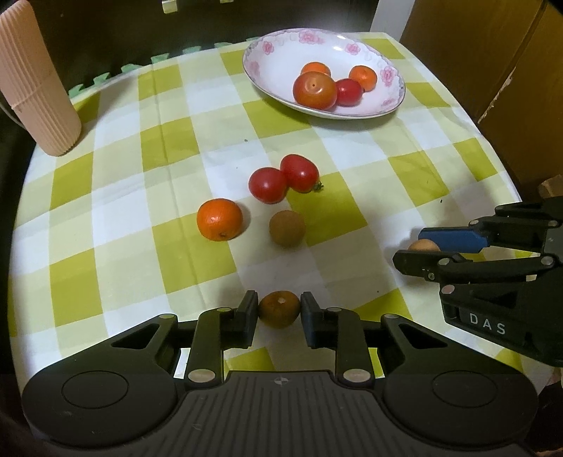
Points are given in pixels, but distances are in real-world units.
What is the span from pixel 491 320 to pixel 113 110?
1.211ft

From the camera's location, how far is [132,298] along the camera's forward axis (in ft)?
0.55

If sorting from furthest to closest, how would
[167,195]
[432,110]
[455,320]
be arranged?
[432,110]
[167,195]
[455,320]

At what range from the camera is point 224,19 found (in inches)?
10.22

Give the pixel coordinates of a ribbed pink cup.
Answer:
(33, 88)

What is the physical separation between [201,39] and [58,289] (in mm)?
349

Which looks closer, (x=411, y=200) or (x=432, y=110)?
(x=411, y=200)

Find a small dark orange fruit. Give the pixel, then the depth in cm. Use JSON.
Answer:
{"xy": [279, 309], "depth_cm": 14.0}

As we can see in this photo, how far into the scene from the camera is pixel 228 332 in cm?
10.0

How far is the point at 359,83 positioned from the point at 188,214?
0.749ft

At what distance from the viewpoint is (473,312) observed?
0.09 meters

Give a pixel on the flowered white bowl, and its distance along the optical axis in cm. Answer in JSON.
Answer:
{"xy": [267, 66], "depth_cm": 25.6}

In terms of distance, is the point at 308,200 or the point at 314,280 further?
the point at 308,200

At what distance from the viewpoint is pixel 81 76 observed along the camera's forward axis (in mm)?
243

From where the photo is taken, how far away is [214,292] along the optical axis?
0.585ft

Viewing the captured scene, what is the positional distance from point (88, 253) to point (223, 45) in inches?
12.41

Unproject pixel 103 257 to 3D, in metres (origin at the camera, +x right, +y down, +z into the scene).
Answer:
(-0.141, 0.016, 0.177)

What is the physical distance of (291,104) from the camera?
8.19 inches

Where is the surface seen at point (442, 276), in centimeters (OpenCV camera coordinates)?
(8.9, 2.1, 12.3)

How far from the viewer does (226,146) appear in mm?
226
